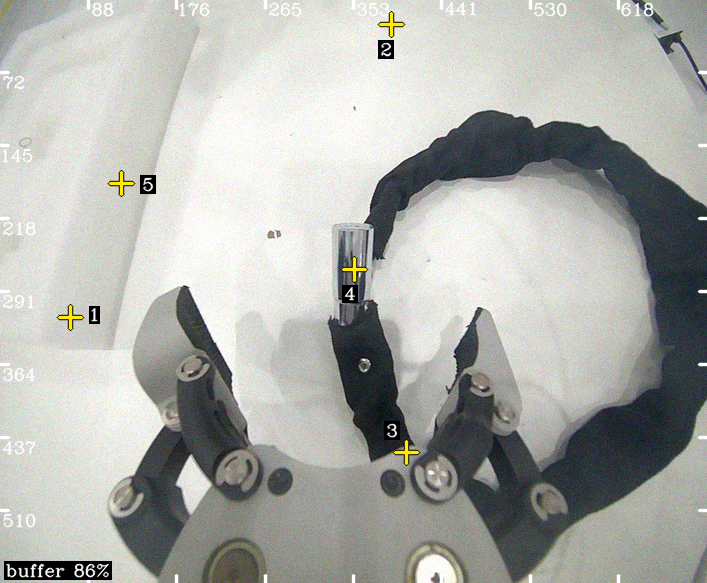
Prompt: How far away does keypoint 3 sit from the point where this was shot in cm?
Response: 6.3 cm

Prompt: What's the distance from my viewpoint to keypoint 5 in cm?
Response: 17.6 cm

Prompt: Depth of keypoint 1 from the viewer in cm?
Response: 14.9 cm

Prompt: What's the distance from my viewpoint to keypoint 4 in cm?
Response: 11.6 cm

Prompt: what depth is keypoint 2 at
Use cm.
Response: 19.0 cm

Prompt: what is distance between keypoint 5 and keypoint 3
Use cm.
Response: 23.4 cm

